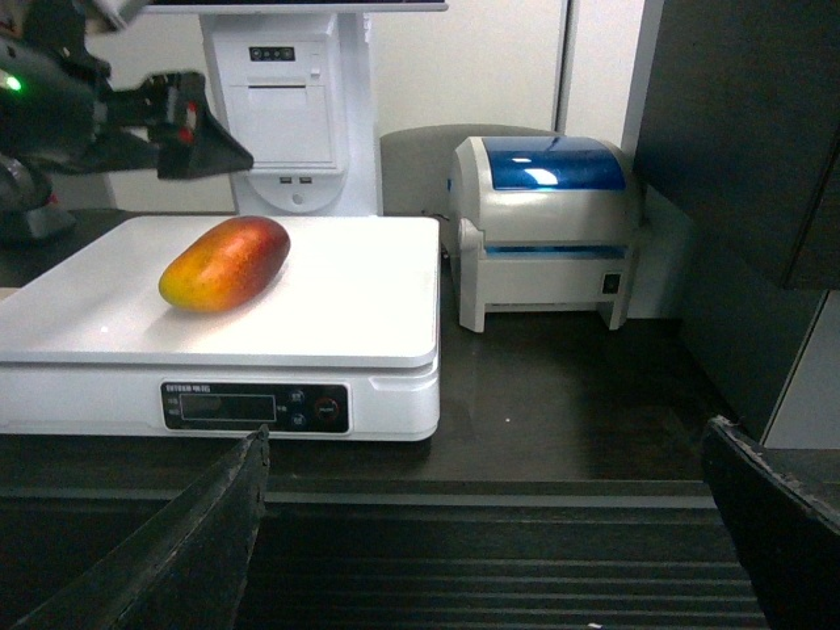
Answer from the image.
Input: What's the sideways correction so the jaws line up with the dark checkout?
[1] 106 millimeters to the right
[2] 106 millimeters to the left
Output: 1
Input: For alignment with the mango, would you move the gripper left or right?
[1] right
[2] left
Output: 2
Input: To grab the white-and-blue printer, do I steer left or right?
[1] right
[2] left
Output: 1
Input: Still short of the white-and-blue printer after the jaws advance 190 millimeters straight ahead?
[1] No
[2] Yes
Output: 2
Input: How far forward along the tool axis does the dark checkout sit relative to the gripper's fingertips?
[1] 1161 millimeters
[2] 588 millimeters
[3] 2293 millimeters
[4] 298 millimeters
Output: 4
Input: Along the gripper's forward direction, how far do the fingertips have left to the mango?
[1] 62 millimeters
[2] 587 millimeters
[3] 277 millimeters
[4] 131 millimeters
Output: 3
